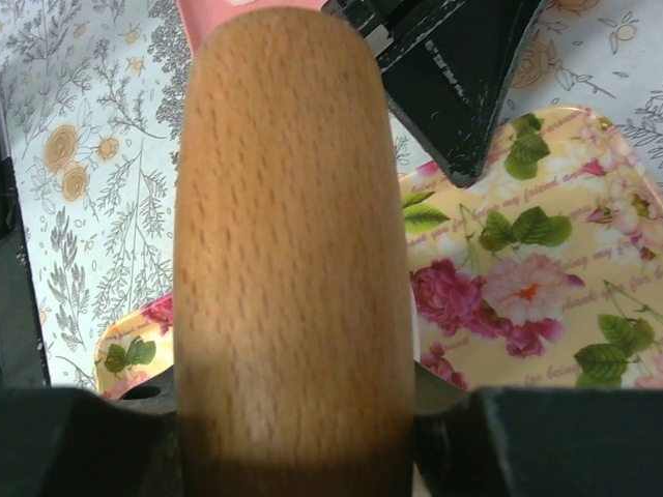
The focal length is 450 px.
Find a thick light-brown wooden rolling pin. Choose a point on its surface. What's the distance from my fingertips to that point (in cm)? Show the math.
Where the fingertips would meet: at (299, 308), depth ≈ 14.9 cm
Thick light-brown wooden rolling pin: at (295, 359), depth ≈ 5.3 cm
Ahead = object depth - fingertip depth = 5.3 - 14.9 = -9.6 cm
Right of the fingertips ≈ 0.0 cm
Down from the fingertips ≈ -0.6 cm
Total distance = sqrt(ahead^2 + right^2 + down^2) = sqrt((-9.6)^2 + 0.0^2 + (-0.6)^2) = 9.6 cm
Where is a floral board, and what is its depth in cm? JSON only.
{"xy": [573, 294], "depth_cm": 18.5}
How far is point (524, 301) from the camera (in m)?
0.192
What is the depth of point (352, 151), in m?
0.063
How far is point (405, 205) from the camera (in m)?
0.221
